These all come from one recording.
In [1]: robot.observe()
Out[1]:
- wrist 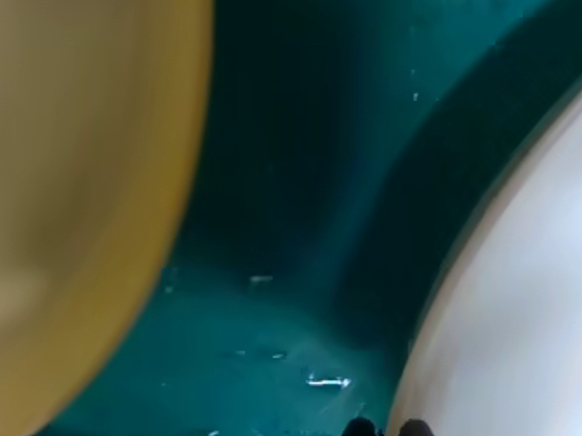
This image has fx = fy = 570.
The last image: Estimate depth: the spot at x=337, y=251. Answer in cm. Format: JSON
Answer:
{"answer_cm": 10}
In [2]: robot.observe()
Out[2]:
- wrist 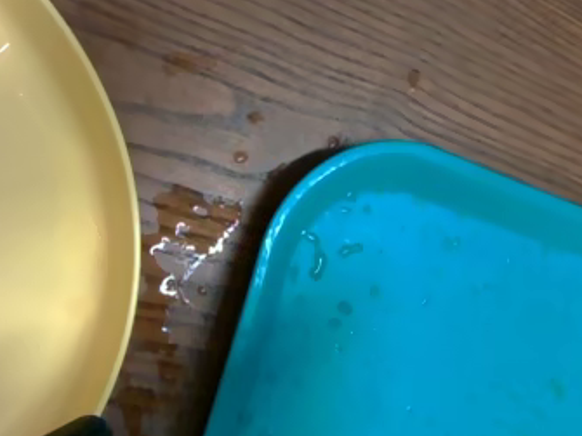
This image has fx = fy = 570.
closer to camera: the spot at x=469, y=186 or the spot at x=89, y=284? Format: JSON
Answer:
{"answer": "spot at x=89, y=284"}
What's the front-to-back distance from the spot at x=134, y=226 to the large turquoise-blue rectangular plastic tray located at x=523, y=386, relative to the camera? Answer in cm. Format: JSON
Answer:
{"answer_cm": 5}
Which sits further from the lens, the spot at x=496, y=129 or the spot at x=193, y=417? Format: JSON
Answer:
{"answer": "spot at x=496, y=129"}
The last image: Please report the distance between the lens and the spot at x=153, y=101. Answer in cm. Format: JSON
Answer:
{"answer_cm": 18}
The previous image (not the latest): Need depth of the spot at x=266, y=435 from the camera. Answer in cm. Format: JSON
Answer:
{"answer_cm": 12}
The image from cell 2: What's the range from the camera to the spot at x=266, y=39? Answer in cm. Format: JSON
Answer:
{"answer_cm": 19}
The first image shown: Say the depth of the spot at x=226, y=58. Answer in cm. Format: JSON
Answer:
{"answer_cm": 9}
